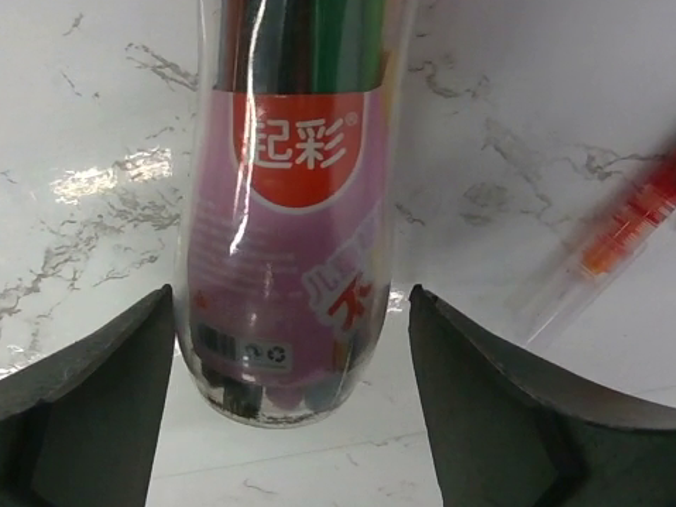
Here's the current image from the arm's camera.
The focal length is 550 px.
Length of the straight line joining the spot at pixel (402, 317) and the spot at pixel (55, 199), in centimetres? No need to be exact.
approximately 10 centimetres

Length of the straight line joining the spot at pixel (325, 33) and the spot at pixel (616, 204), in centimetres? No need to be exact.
approximately 10 centimetres

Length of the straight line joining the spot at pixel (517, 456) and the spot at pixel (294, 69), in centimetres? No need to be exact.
approximately 7 centimetres

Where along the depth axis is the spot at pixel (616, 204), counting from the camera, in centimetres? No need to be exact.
approximately 15 centimetres

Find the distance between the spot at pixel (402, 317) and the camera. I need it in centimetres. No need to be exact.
approximately 17 centimetres

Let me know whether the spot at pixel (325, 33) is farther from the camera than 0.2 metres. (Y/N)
N

